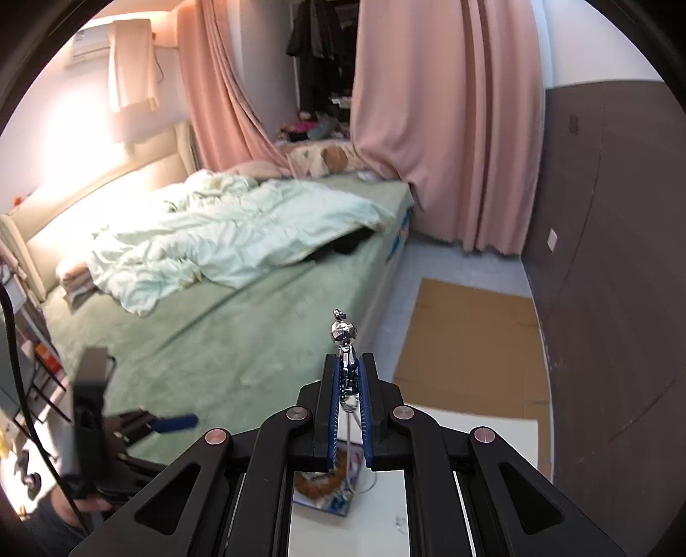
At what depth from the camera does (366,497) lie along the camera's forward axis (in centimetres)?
30.9

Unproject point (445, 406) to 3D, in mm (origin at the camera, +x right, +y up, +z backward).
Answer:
(353, -398, -841)

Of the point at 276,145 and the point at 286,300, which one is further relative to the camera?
the point at 276,145

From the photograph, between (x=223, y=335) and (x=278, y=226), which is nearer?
(x=223, y=335)

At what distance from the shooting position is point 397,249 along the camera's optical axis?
1.223 metres

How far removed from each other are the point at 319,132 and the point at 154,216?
1.548m

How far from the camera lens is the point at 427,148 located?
1287 millimetres

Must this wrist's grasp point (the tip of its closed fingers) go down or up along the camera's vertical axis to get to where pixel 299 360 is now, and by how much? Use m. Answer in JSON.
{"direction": "down", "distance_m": 0.099}

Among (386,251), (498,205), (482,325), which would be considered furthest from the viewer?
(498,205)

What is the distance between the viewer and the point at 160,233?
3.071 ft

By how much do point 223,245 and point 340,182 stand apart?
3.071 feet

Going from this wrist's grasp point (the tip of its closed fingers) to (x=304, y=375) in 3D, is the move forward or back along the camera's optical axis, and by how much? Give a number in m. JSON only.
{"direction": "forward", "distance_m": 0.372}

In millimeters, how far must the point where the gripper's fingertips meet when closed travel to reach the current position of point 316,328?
478

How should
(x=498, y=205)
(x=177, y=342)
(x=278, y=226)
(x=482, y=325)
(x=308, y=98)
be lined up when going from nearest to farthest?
(x=177, y=342) < (x=278, y=226) < (x=482, y=325) < (x=498, y=205) < (x=308, y=98)

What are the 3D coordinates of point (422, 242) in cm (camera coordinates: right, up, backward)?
(52.0, 36.4, -174.4)

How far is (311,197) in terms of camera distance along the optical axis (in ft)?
3.563

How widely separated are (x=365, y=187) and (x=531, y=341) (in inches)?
45.75

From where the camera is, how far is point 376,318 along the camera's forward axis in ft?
3.296

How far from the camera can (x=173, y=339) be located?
0.579 m

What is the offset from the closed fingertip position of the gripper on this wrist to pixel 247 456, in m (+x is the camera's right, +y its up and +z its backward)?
(-0.029, -0.008, 0.070)

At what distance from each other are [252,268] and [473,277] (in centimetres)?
121.6

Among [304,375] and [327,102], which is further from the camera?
[327,102]

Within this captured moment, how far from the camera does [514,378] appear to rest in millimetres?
876

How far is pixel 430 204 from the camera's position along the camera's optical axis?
4.853ft

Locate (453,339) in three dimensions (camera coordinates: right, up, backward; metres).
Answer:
(0.469, -0.193, -1.085)

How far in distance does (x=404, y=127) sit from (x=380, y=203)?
528 mm

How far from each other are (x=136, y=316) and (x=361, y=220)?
2.694 ft
